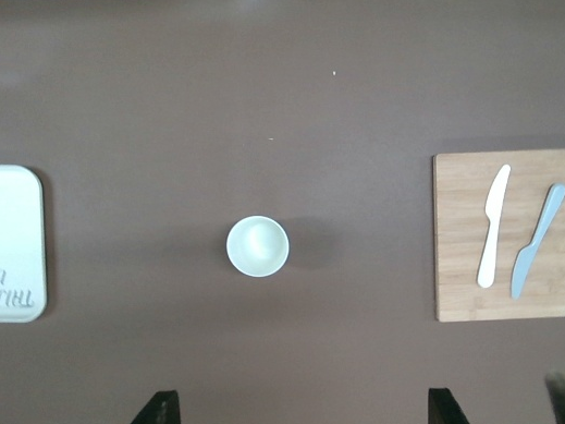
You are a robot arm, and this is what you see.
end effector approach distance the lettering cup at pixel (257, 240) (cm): 44.0
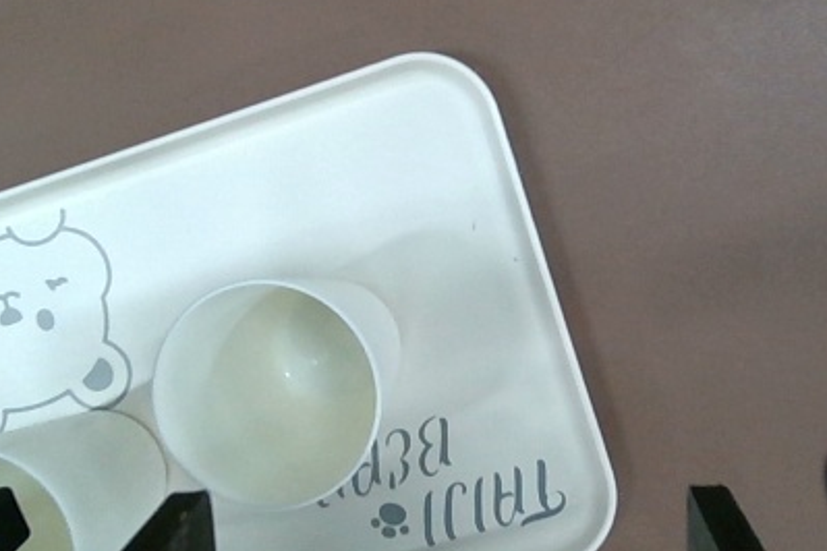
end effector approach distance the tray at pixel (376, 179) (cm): 18.2
